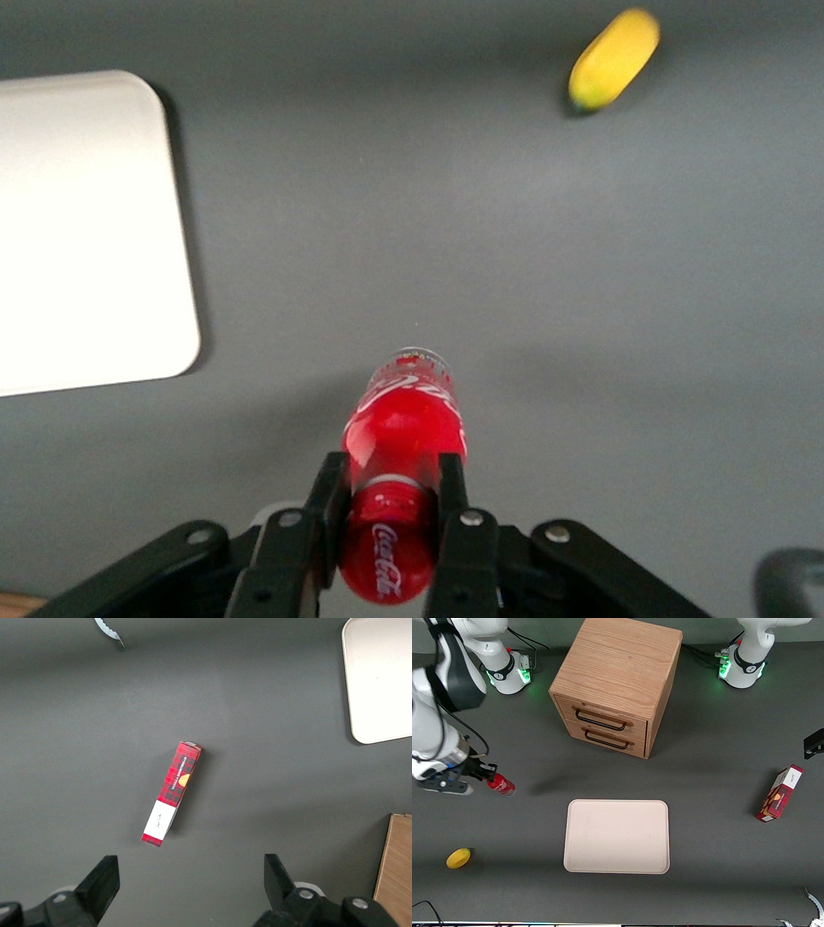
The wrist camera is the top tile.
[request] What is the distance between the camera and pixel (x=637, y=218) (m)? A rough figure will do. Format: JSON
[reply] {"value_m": 0.46}
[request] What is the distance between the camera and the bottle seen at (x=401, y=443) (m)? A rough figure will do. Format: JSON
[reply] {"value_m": 0.16}
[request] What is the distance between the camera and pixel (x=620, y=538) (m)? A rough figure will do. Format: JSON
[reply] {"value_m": 0.49}
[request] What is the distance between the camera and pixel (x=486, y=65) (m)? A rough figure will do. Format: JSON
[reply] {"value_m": 0.44}
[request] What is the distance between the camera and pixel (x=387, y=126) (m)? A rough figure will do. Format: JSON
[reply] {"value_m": 0.44}
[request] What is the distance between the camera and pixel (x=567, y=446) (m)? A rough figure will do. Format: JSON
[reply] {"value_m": 0.48}
